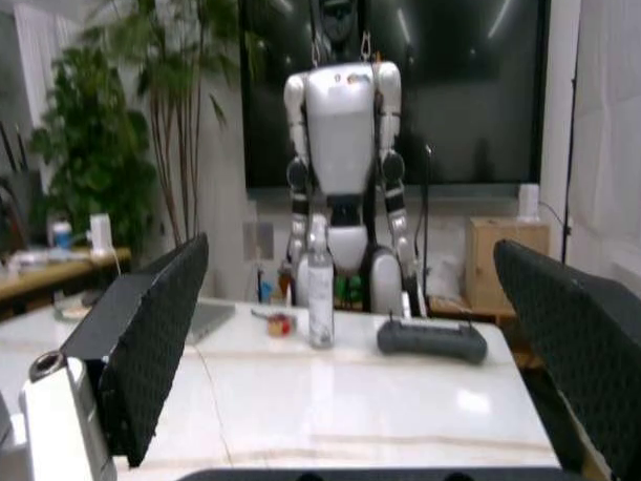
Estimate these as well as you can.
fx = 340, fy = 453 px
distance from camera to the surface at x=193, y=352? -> 0.75 metres
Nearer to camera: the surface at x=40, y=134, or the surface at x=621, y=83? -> The surface at x=621, y=83
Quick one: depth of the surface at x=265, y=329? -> 0.85 metres
